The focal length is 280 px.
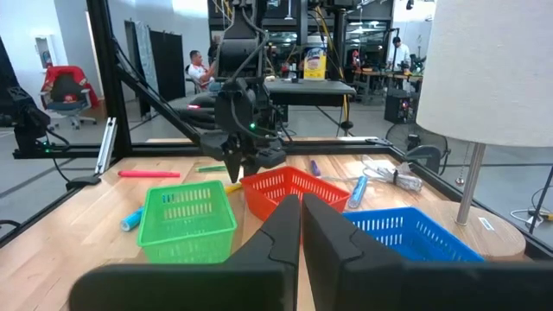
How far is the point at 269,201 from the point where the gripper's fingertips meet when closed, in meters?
0.307

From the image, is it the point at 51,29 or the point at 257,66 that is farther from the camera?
the point at 51,29

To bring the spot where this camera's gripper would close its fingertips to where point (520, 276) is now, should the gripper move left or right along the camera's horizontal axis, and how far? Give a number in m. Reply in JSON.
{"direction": "right", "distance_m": 0.020}

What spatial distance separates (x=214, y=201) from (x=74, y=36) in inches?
241.42

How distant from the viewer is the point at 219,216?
1.458 feet

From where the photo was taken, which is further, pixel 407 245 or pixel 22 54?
pixel 22 54

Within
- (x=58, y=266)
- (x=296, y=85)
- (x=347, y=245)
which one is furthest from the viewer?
(x=296, y=85)

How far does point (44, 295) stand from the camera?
31.0cm

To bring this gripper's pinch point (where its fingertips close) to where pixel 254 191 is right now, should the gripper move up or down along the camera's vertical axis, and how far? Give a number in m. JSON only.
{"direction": "down", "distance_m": 0.034}

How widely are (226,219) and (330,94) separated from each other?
76.5 centimetres

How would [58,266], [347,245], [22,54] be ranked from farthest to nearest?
1. [22,54]
2. [58,266]
3. [347,245]

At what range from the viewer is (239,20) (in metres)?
0.470

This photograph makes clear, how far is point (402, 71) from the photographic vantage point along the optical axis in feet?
16.517

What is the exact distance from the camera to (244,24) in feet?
1.538

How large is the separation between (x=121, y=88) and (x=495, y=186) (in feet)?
10.312

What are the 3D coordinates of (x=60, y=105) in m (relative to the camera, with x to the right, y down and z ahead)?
(-3.657, -0.894, 4.766)

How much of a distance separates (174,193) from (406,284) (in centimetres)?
44.3

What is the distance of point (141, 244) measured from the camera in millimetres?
304

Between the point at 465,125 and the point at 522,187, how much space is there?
3121mm

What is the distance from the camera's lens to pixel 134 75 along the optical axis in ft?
2.311

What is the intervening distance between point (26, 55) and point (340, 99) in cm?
578.2

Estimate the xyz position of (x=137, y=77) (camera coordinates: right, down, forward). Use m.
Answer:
(-0.347, -0.206, 0.711)

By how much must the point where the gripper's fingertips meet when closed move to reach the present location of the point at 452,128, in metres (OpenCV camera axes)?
(0.187, -0.051, 0.197)

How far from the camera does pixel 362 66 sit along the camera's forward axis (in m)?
4.939

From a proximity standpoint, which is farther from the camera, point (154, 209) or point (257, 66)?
point (257, 66)

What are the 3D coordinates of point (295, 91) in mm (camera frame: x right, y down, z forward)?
(79, -244, 1028)

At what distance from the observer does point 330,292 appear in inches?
2.76
